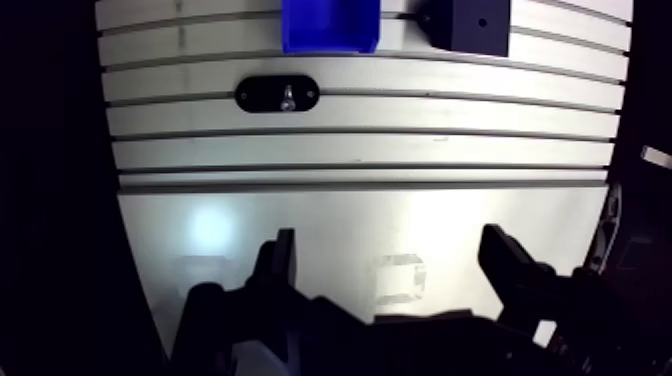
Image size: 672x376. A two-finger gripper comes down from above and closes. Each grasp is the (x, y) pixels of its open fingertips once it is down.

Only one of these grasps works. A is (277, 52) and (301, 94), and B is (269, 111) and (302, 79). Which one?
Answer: B

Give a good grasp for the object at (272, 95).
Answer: [[282, 72], [284, 124]]

